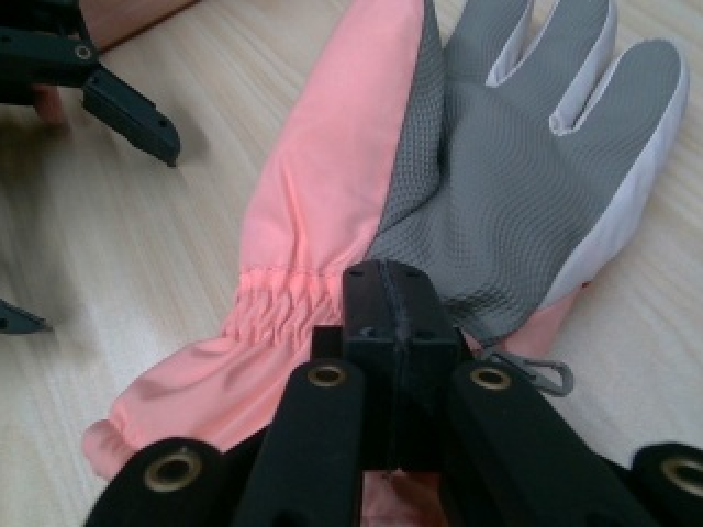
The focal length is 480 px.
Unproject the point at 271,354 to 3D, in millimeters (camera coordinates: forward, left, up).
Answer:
(110, 19, -21)

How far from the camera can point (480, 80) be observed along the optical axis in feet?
0.53

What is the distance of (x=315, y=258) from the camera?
0.12 meters

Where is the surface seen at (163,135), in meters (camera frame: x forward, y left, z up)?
(0.183, 0.073, 0.050)

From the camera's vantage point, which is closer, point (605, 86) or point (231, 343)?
point (231, 343)

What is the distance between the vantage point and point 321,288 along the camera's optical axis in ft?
0.37

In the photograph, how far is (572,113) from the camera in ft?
0.50

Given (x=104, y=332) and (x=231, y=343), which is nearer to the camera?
(x=231, y=343)

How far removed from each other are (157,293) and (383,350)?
124 millimetres

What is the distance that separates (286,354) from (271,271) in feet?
0.07

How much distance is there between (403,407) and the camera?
7.7 centimetres

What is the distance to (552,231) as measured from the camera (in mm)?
114

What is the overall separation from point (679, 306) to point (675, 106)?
5.9 cm

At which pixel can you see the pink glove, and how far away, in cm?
(396, 220), 12.0 cm

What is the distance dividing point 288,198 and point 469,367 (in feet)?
0.22

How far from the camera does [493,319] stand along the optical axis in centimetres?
10.0

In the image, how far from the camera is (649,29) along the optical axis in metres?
0.19

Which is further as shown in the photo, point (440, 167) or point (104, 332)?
point (104, 332)
